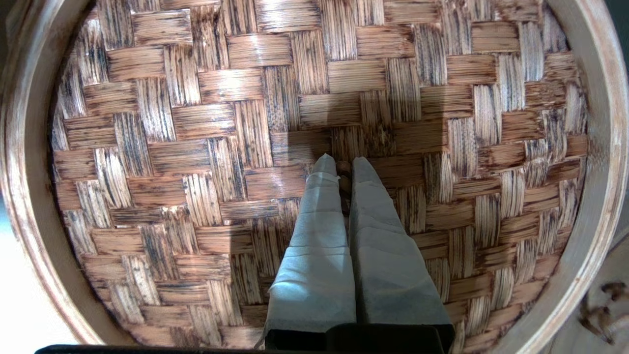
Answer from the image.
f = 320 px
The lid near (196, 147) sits 13.2 centimeters from the camera.
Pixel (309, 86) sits 12.9 centimeters from the camera.
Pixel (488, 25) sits 13.1 centimeters from the camera.
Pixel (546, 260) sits 16.4 centimeters from the camera.
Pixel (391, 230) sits 9.9 centimeters from the camera.
